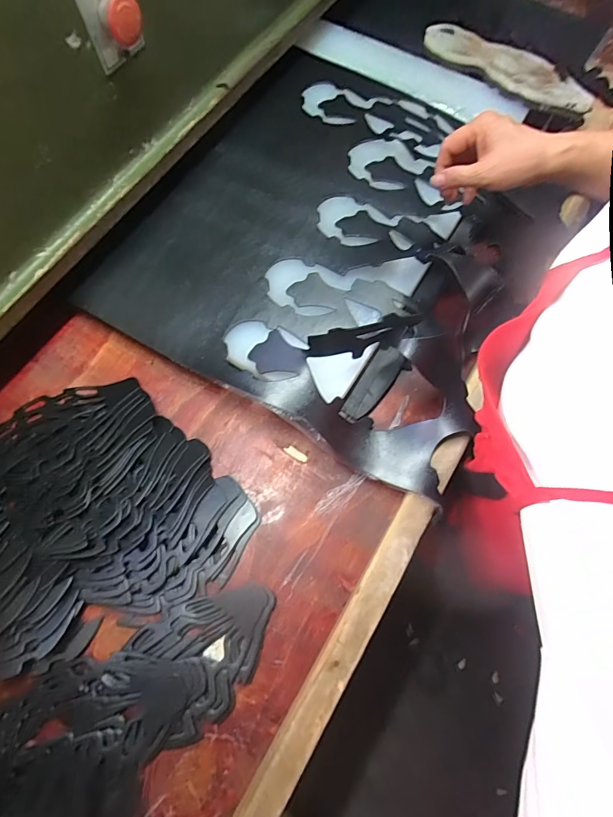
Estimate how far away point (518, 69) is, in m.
0.633
